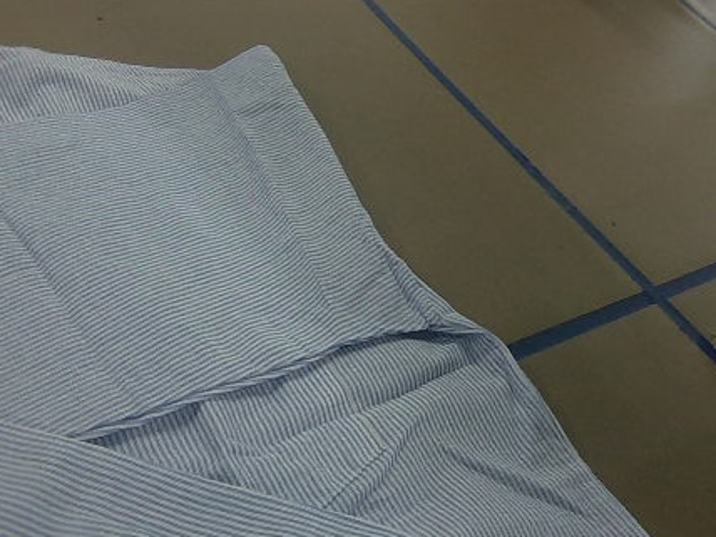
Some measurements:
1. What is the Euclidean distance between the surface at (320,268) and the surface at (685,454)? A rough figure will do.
0.20 m
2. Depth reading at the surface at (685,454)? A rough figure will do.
0.37 m
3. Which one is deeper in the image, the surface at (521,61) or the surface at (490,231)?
the surface at (521,61)
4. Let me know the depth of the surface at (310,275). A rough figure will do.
0.38 m
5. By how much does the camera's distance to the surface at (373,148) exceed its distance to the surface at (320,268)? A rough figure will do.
0.10 m
